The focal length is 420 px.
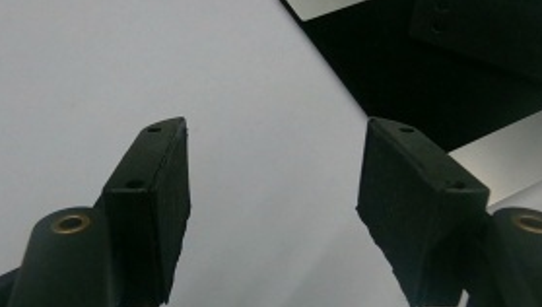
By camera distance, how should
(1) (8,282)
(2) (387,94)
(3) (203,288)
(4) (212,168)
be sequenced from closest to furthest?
(1) (8,282) → (3) (203,288) → (4) (212,168) → (2) (387,94)

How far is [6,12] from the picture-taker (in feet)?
0.769

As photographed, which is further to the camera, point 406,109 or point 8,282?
point 406,109

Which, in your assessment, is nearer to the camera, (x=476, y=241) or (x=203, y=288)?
(x=476, y=241)

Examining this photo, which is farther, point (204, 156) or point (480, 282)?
point (204, 156)

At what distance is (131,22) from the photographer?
234 millimetres

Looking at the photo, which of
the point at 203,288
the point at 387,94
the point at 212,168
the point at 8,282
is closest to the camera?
the point at 8,282

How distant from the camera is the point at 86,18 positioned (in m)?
0.234

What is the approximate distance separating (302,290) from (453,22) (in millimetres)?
167

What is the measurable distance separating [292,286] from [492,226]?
9.8cm

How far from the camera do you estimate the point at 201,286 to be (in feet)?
0.522

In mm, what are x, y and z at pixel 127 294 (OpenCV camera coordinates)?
(-29, 28, 81)

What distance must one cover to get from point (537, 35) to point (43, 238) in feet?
0.803

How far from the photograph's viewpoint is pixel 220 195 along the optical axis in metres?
0.180

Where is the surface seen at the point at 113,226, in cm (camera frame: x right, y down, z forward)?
(-2.9, 1.4, 7.7)

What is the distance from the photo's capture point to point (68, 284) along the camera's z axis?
59mm

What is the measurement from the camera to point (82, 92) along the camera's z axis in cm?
20.6

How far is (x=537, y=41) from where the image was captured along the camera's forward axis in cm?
22.2

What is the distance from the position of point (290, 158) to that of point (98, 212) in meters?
0.123

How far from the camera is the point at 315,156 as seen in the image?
7.61 inches

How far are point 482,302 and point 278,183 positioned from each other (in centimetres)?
11.6

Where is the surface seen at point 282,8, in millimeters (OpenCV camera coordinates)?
(6, -83, 245)

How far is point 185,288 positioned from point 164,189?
0.290 feet
